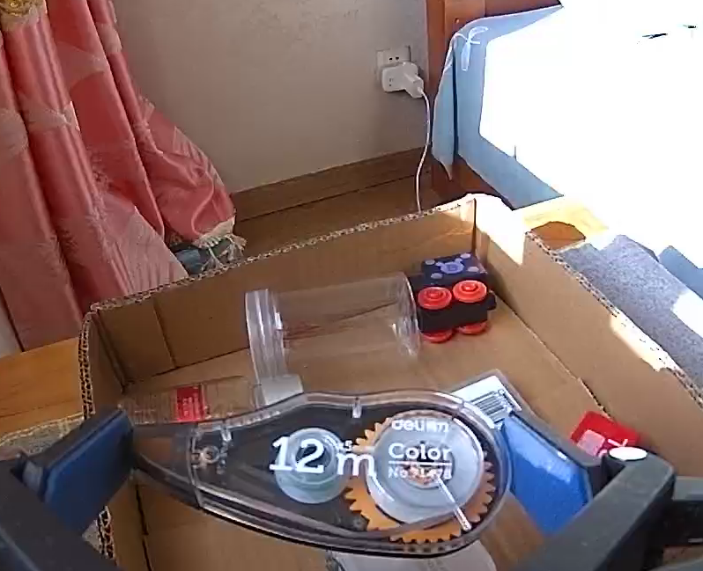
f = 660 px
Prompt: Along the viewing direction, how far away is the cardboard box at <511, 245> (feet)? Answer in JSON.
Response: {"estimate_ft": 1.3}

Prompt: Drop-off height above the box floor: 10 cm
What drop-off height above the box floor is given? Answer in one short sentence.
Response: The drop-off height given is 10 cm.

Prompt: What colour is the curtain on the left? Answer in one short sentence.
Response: The curtain is pink.

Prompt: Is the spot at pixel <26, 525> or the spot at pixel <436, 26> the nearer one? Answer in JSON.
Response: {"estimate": "spot at pixel <26, 525>"}

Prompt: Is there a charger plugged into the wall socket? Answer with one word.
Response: Yes

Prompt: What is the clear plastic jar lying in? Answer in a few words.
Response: In the cardboard box

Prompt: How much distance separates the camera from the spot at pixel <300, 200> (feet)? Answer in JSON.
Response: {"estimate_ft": 5.1}

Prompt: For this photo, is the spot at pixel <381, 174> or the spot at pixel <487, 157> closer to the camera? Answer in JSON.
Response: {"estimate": "spot at pixel <487, 157>"}

